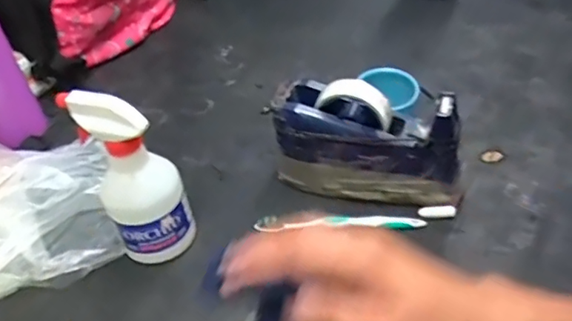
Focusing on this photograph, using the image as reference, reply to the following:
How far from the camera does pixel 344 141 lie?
56.2cm

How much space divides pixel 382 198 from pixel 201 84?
360mm

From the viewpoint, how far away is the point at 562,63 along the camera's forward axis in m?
0.772

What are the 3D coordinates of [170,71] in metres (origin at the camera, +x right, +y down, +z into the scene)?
(-0.180, -0.139, 0.842)

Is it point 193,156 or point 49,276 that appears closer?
point 49,276

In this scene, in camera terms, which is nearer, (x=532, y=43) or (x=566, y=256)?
(x=566, y=256)

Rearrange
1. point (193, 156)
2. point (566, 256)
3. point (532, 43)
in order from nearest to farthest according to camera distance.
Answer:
point (566, 256), point (193, 156), point (532, 43)

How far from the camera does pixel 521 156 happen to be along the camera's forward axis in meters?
0.629

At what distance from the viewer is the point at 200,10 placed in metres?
1.021

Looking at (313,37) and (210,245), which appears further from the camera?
(313,37)

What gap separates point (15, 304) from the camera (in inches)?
21.87

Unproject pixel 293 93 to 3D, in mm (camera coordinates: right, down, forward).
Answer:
(8, -75, 594)

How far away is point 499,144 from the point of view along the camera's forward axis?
64.6cm

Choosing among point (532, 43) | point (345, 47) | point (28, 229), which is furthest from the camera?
point (345, 47)

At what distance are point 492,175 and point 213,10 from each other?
0.631 metres

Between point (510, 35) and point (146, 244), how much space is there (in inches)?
25.53

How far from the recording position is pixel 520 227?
1.832 feet

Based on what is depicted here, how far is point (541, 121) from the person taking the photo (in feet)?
2.211

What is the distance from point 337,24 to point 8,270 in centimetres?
61.5

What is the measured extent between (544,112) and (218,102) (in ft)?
1.444

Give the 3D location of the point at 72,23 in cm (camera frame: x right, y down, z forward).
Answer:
(-32.2, -20.6, 81.3)

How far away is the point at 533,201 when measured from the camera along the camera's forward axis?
1.905 ft

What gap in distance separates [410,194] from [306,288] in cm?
32.7
